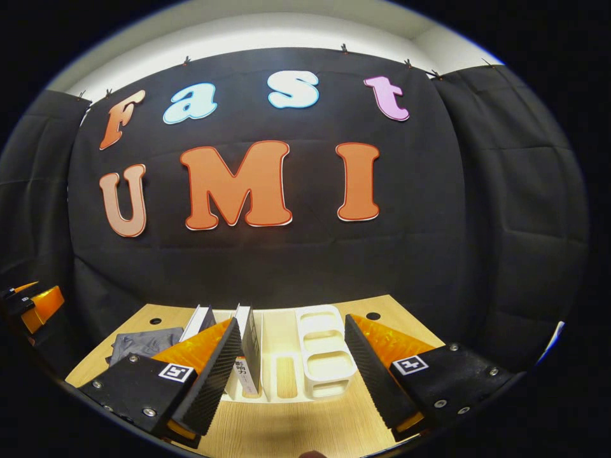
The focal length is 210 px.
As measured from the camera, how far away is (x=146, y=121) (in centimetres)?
49.7

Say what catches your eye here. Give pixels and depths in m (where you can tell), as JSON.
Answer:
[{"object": "grey schoolbag", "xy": [146, 343], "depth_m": 0.404}, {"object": "white bookshelf", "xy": [324, 356], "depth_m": 0.339}, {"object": "wooden table", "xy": [295, 426]}]

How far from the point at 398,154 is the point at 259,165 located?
511 millimetres

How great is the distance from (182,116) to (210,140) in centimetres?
18.7

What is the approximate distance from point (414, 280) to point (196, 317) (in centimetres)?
85.8

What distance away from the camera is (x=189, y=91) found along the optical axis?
0.510 m

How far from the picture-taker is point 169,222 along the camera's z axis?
0.619 m

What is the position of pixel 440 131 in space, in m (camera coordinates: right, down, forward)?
(0.635, -0.503, 0.680)

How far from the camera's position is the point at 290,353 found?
49.5 cm

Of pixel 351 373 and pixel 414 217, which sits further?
pixel 414 217

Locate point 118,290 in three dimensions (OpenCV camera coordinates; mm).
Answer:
(-894, 336, 622)

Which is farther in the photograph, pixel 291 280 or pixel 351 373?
pixel 291 280

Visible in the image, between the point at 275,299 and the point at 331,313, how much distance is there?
0.375 metres

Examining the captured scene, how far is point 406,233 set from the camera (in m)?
0.753

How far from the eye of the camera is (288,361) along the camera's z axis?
466 millimetres

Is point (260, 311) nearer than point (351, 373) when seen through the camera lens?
No

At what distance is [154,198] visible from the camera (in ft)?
1.916

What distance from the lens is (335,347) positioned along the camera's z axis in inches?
14.14
